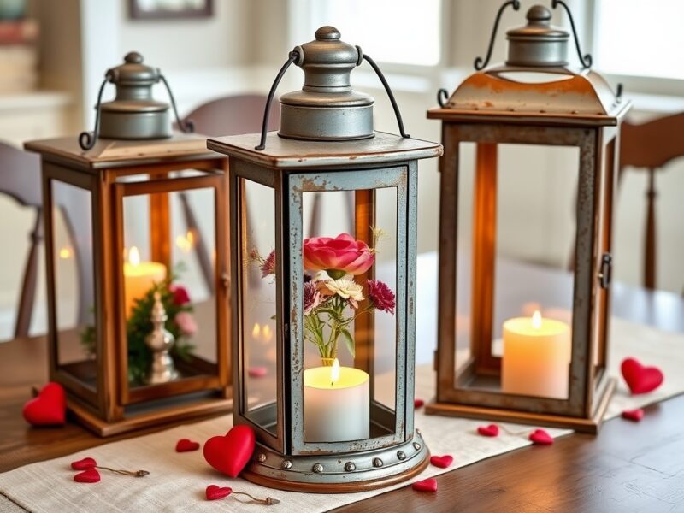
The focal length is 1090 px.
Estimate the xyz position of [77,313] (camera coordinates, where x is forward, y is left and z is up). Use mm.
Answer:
(1942, 471, -101)

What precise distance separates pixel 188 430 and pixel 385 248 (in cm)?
39

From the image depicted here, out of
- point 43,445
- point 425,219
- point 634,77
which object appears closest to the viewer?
point 43,445

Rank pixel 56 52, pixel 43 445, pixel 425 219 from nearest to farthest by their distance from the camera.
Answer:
pixel 43 445
pixel 425 219
pixel 56 52

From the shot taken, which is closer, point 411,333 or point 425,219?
point 411,333

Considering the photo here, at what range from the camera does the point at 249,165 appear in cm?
119

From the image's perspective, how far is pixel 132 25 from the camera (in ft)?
12.8

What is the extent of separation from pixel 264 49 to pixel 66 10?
2.78ft

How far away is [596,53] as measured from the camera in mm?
3326

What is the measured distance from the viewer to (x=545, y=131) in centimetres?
137

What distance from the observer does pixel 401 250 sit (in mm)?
1212

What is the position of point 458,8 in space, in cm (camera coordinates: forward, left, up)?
(361, -39, 82)

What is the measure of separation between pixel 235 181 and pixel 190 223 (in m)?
0.50

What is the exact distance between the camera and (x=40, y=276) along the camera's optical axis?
3.84 m

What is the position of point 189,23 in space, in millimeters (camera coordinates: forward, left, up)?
(4066, 569, 868)

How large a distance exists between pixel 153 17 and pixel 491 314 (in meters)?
2.70

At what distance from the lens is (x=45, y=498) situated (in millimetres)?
1189

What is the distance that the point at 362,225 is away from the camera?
3.94ft

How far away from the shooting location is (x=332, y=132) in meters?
1.17

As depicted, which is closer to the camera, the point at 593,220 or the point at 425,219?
the point at 593,220

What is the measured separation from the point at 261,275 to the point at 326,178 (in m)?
0.15

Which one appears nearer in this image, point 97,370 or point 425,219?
point 97,370

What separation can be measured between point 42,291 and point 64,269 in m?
2.42
